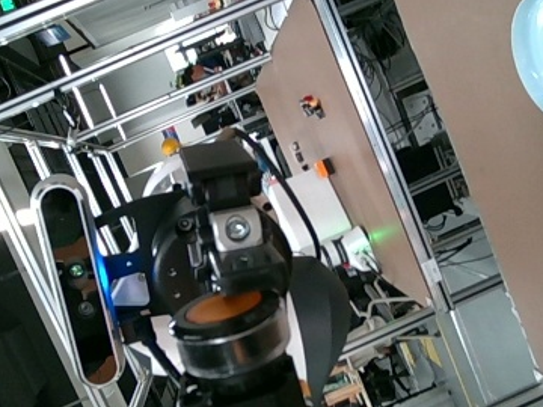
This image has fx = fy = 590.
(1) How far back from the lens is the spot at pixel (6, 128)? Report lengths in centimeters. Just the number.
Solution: 214
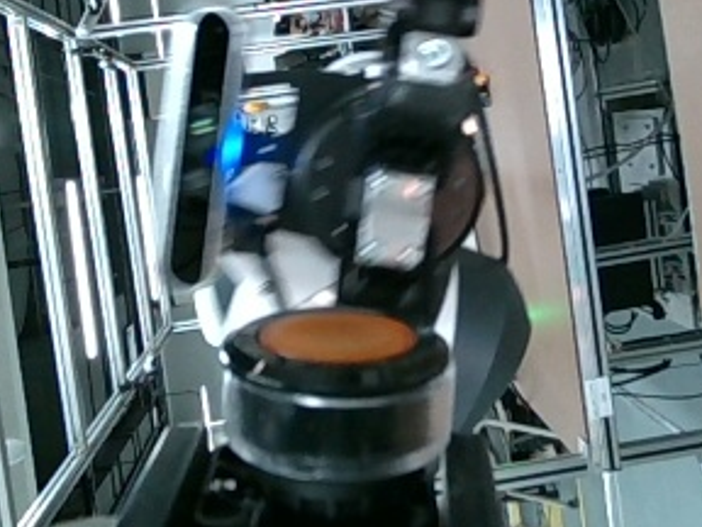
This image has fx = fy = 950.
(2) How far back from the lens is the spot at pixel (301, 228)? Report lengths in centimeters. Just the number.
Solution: 37
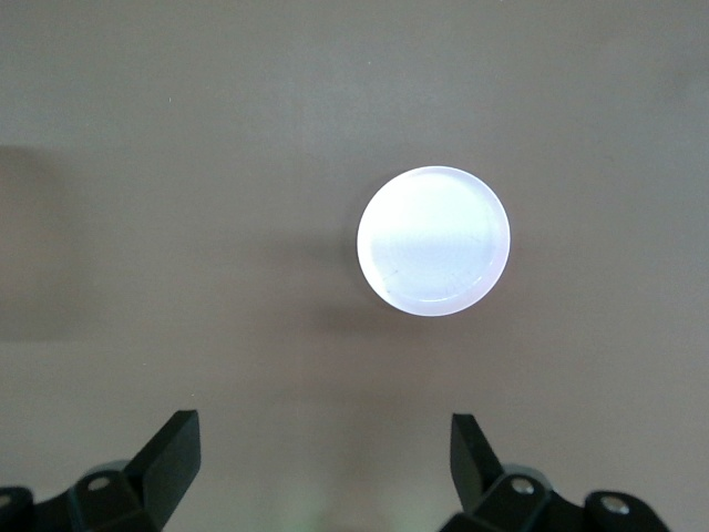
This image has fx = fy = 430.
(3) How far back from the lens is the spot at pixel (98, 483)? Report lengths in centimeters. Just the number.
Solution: 11
